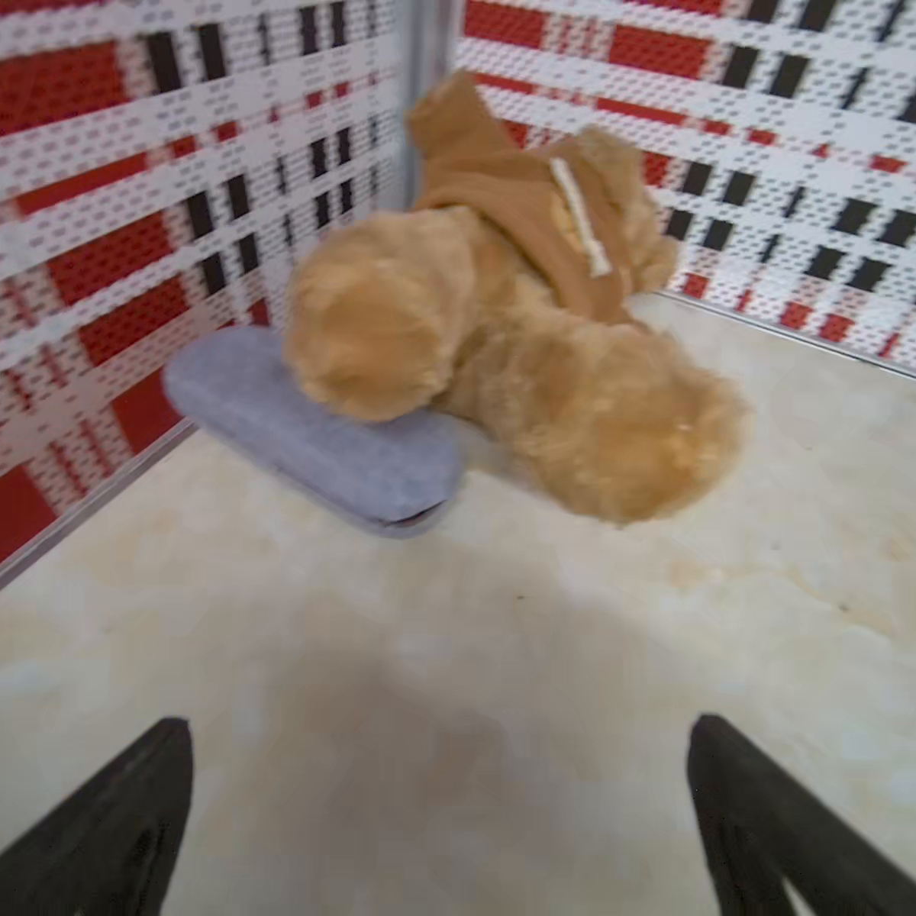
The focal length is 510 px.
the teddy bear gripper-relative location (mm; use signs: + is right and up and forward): [10, 51, 119]
